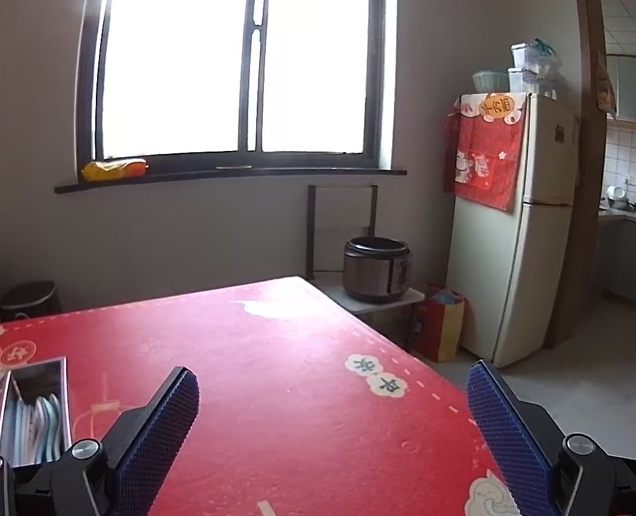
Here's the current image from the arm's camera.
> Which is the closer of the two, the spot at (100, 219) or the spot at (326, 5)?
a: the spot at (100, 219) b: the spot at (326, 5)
a
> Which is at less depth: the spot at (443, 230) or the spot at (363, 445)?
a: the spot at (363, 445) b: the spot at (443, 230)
a
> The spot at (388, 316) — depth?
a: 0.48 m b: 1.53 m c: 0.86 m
b
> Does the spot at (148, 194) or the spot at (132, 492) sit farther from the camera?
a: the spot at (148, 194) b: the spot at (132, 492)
a
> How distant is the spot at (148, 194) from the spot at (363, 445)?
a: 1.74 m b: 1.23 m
b
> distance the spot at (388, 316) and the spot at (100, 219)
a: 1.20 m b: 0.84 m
a
